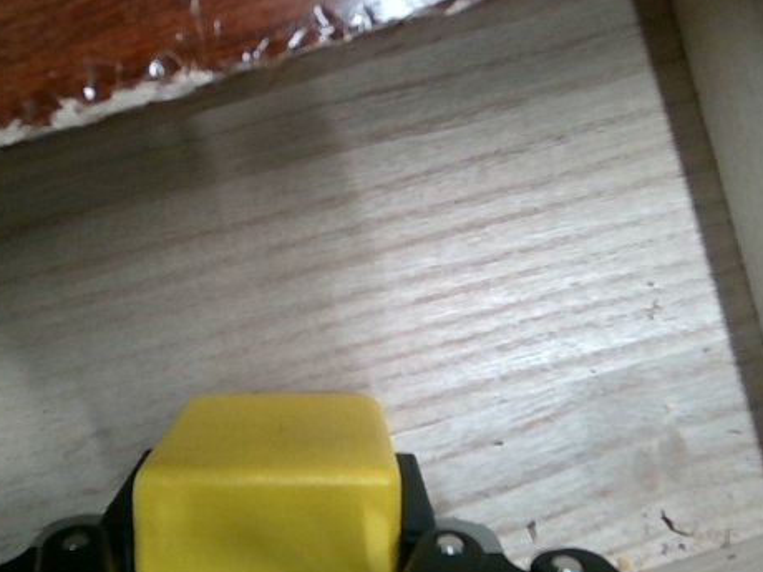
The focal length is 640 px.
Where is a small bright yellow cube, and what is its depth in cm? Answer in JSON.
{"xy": [267, 493], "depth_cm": 10.9}
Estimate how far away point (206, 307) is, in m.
0.168
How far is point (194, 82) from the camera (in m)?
0.084
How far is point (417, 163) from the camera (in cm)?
16.9
